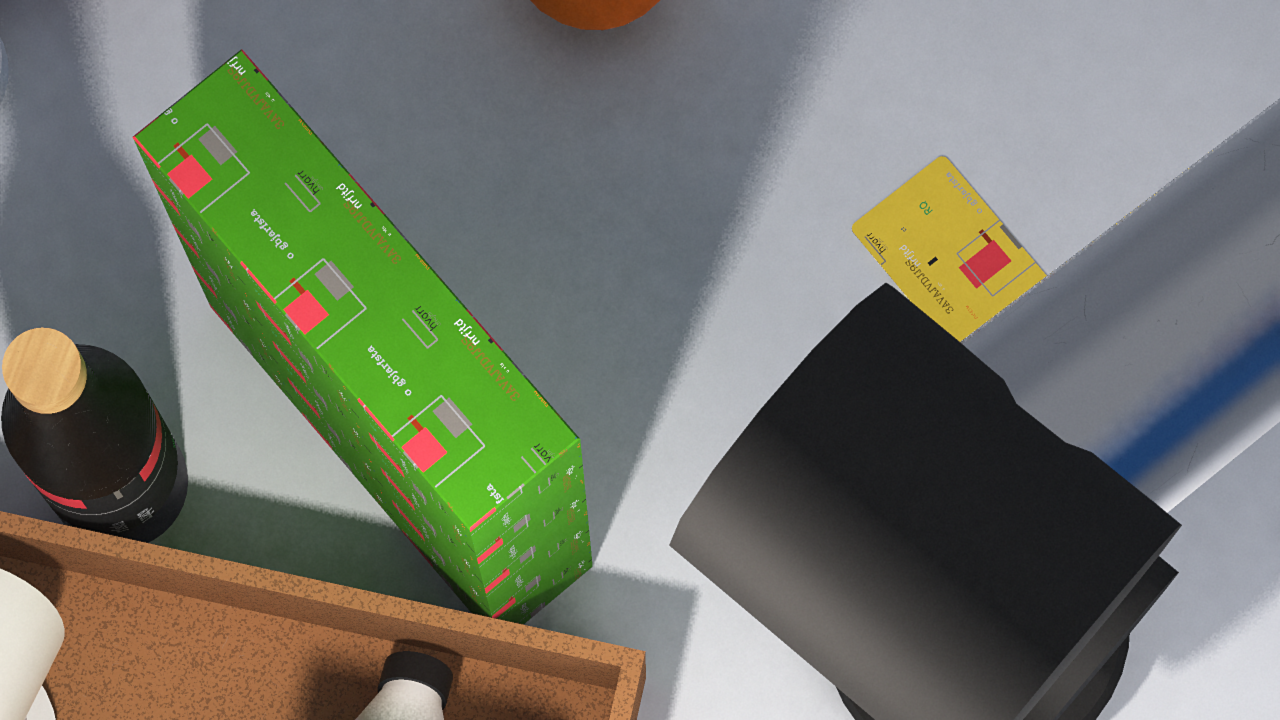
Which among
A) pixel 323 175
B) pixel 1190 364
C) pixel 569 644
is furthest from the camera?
pixel 569 644

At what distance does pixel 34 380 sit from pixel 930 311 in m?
0.433

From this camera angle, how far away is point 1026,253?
1.814 meters

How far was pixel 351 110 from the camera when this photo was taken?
1831 millimetres

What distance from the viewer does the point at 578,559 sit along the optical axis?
5.711ft

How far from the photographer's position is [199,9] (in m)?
1.842

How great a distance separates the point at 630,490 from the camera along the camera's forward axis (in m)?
1.792

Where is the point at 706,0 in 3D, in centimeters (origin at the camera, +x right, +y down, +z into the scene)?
(3.0, -16.1, 184.1)

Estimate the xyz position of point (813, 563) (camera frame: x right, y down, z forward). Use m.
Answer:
(0.047, 0.056, 1.125)

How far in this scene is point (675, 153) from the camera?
1826 mm

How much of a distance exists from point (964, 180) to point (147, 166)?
0.412 m

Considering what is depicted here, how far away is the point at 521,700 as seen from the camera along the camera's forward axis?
1.769 metres

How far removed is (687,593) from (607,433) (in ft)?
0.259

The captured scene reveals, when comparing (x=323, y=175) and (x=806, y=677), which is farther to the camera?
(x=806, y=677)

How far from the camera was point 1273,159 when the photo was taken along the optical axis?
3.938 ft

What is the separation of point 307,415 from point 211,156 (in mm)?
257
